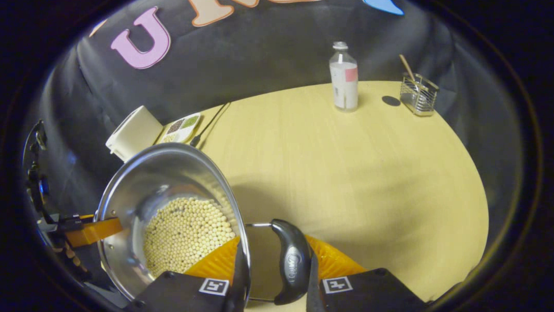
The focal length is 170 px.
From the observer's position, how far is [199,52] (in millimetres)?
222

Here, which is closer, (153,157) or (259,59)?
(153,157)

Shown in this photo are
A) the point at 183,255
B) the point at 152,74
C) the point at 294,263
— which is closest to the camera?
the point at 294,263

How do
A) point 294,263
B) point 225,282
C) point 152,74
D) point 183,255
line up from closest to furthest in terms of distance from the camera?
1. point 225,282
2. point 294,263
3. point 183,255
4. point 152,74

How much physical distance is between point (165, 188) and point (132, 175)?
6.0 cm

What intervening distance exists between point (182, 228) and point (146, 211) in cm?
8.9

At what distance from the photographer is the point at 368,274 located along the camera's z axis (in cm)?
5.7

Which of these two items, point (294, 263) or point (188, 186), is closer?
point (294, 263)

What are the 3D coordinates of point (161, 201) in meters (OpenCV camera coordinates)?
(-0.183, 0.077, 0.206)

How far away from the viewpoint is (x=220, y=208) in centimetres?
18.5

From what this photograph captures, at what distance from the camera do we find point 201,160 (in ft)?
0.50

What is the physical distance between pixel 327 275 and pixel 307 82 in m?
0.34

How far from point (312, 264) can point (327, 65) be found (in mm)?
335

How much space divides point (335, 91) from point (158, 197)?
320mm

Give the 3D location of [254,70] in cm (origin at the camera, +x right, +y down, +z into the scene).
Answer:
(-4.0, -18.4, 27.4)

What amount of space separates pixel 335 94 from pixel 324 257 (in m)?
0.22

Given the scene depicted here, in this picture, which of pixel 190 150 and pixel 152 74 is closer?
pixel 190 150

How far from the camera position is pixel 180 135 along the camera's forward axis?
275mm

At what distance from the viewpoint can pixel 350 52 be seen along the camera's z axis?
0.750ft

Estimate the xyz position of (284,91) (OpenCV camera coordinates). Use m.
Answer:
(0.016, -0.145, 0.307)

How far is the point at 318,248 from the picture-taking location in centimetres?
10.6

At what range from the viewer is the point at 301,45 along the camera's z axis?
0.748ft

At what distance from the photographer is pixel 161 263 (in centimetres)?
14.2
